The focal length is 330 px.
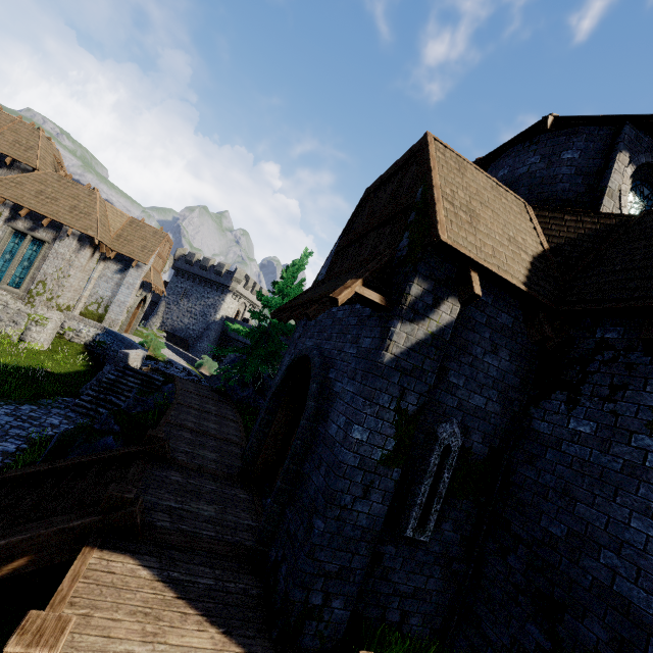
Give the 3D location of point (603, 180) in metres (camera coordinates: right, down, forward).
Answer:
(6.55, -3.46, 7.71)

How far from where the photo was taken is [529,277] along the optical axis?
5602 millimetres

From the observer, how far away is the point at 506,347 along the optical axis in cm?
572

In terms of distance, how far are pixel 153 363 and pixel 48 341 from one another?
711cm

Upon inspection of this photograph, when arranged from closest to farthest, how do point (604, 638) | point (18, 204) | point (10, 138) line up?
point (604, 638), point (18, 204), point (10, 138)

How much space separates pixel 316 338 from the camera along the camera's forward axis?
826cm

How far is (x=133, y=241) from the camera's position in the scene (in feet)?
83.1

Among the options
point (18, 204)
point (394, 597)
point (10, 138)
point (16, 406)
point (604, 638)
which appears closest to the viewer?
point (604, 638)

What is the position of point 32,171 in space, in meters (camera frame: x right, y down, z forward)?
(-20.83, -10.94, 23.11)

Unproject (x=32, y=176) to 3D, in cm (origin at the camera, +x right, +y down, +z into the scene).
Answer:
(-1933, -988, 2144)

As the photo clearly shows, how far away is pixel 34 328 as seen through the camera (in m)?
20.3

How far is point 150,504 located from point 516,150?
12.7m

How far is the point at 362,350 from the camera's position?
17.7 feet

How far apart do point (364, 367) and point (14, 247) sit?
1025 inches

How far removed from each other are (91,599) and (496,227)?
8.11m

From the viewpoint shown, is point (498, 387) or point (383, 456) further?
point (498, 387)

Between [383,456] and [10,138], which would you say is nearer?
[383,456]

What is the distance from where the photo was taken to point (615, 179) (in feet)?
25.1

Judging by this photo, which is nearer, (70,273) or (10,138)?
(70,273)

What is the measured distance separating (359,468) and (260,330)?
49.3 ft

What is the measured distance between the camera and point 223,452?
10.2 m

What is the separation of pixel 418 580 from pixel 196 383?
16.7 meters

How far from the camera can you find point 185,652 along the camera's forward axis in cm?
369
